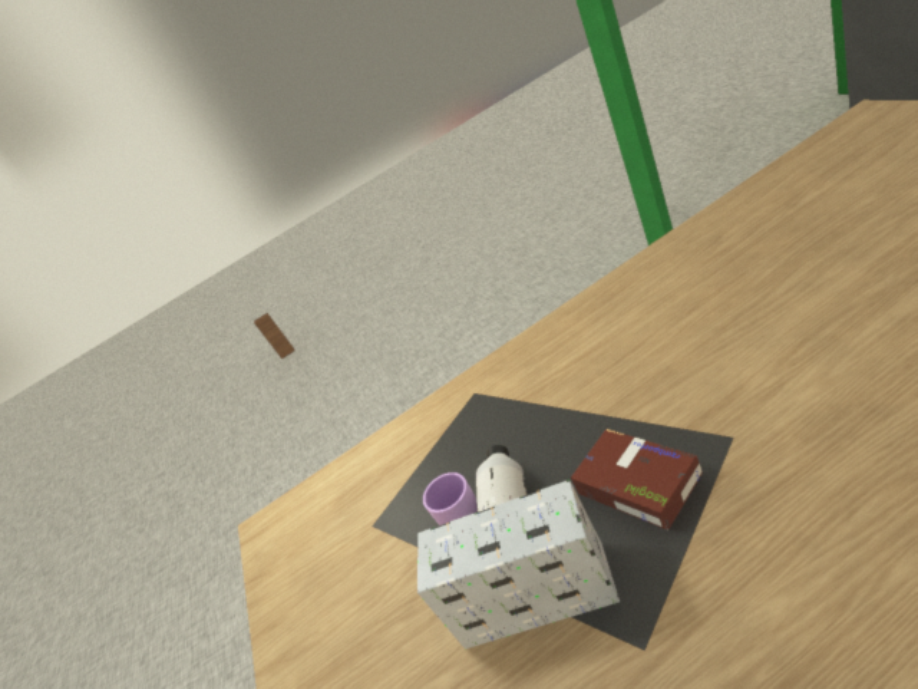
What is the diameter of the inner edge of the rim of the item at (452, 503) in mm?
54

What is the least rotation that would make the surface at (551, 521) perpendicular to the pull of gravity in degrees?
0

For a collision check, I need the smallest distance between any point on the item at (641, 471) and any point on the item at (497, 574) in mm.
46

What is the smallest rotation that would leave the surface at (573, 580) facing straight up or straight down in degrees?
90

